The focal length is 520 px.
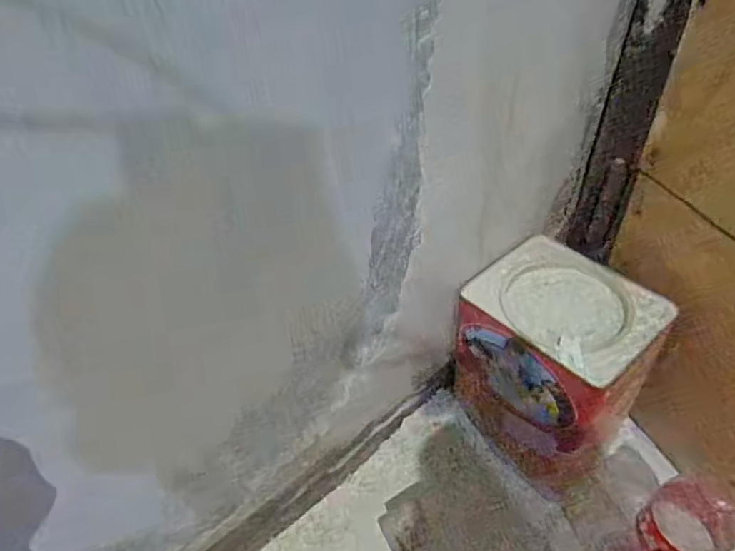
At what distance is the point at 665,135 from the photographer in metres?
0.459

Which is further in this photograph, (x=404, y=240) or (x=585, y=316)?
(x=585, y=316)

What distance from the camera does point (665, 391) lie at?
551 millimetres

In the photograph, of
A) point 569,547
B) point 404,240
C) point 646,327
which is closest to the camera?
point 404,240

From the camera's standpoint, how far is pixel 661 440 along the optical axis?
1.897 feet

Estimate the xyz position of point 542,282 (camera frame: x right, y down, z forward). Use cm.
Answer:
(17.7, 0.7, 52.9)

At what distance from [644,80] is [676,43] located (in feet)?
0.140

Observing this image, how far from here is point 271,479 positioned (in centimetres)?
49.3

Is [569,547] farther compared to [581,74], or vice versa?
[569,547]

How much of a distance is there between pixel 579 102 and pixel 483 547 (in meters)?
0.462

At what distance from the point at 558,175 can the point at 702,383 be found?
24.8cm

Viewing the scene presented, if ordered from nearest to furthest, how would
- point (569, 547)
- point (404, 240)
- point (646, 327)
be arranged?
point (404, 240), point (646, 327), point (569, 547)

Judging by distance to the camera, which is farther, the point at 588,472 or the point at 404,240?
the point at 588,472

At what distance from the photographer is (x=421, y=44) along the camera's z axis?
329mm

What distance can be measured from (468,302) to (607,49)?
0.874ft

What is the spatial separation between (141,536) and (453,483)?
328mm

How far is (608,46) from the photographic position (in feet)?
1.574

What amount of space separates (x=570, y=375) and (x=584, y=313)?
0.080 meters

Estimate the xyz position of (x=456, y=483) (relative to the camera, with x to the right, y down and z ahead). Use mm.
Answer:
(100, 234, 586)

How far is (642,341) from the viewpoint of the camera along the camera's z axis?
0.454 meters

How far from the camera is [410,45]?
32.5 cm

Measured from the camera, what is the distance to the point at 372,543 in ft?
1.815

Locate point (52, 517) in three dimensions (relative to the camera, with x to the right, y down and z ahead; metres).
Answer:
(-0.198, 0.153, 0.329)
